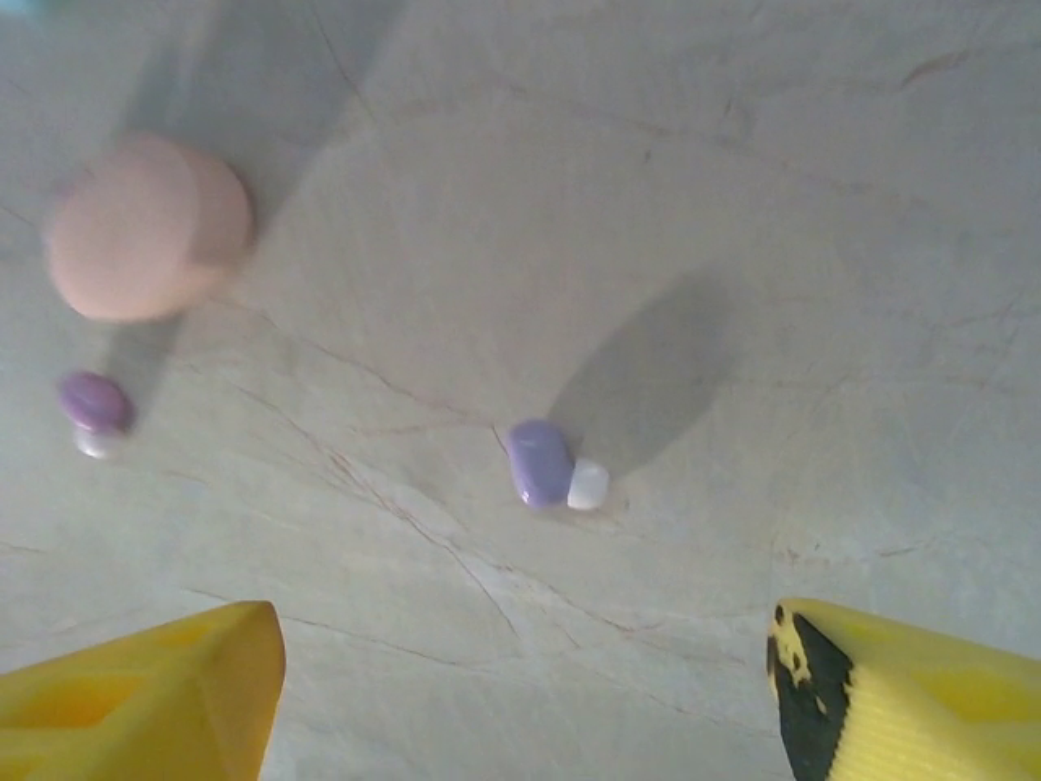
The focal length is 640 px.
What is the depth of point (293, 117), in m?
0.178
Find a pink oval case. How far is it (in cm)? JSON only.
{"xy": [145, 228], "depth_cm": 16.6}
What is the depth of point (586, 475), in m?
0.151
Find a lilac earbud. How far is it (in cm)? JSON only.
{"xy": [544, 464], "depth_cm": 15.2}
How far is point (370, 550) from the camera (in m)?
0.184
